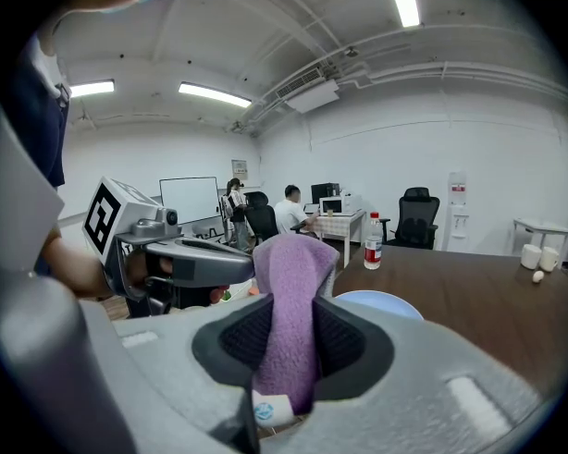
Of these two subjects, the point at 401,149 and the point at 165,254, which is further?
the point at 401,149

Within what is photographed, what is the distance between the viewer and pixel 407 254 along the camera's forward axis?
0.536m

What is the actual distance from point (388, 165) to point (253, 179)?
3.526 meters

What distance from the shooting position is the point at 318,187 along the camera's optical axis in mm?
2406

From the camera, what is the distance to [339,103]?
88.32 inches

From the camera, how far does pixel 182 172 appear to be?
8.591 feet

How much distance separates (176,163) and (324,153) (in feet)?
10.646

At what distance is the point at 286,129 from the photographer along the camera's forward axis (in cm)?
329.6

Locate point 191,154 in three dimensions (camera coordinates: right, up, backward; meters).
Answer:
(-2.161, 1.655, -2.706)

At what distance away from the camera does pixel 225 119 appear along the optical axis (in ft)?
9.366

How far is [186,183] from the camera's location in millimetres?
2573

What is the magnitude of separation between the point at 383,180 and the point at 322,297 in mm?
2810

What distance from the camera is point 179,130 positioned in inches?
95.13

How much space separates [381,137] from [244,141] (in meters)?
3.608

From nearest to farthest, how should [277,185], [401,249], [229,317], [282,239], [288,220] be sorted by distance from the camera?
[229,317]
[282,239]
[401,249]
[288,220]
[277,185]

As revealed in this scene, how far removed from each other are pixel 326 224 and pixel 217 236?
7.787ft

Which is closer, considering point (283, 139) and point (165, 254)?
point (165, 254)

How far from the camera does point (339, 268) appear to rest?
6.532 feet

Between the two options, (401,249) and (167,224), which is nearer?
(167,224)

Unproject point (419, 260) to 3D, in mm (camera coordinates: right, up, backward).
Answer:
(606, -152, -463)

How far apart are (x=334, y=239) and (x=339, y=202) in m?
1.471

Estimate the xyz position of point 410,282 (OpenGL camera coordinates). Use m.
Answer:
(0.430, -0.192, -0.357)

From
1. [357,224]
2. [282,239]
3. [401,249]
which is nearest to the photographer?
[282,239]
